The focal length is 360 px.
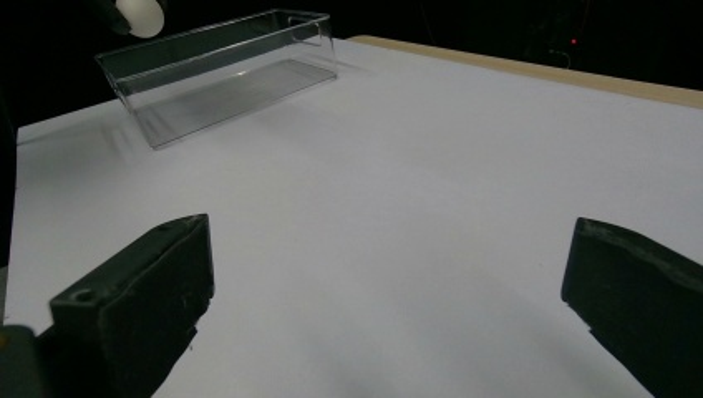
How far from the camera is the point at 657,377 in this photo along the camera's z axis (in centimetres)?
6.9

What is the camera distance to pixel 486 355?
0.543 ft

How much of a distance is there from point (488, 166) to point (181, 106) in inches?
14.55

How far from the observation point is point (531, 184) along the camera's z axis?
26.0cm

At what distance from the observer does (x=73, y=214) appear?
31.2 cm

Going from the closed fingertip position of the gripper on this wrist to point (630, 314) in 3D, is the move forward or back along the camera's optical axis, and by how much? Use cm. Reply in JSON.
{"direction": "back", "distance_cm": 3.9}

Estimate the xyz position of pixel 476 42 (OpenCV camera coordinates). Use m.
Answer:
(0.509, -0.634, 1.453)

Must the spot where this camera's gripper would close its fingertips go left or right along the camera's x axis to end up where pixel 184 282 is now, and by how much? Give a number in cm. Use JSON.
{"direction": "left", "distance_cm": 4.4}

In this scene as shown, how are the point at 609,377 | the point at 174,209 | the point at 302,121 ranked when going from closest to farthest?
the point at 609,377, the point at 174,209, the point at 302,121

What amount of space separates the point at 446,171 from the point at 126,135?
0.383m

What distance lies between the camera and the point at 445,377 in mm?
160

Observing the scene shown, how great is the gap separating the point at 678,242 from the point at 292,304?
22.0 centimetres

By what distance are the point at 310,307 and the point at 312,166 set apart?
5.89 inches

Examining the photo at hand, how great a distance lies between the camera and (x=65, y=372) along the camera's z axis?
5.4 centimetres

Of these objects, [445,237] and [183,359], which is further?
[445,237]

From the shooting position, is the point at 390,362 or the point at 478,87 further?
the point at 478,87

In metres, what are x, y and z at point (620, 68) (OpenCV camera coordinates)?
(0.923, -0.444, 1.222)

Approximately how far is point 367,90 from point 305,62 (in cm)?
9.1

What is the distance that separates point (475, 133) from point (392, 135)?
0.076 metres

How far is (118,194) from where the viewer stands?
12.92 inches

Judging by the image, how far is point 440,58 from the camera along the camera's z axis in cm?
53.7

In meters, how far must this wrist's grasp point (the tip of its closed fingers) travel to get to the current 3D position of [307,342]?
0.102

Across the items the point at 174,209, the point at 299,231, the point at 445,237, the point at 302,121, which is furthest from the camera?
the point at 302,121

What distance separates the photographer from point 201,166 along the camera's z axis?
0.347 meters

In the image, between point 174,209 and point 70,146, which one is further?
point 70,146

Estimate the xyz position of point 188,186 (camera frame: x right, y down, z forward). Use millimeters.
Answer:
(-145, -11, 322)

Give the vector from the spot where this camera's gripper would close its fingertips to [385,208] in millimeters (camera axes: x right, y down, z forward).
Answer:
(16, 0, 149)
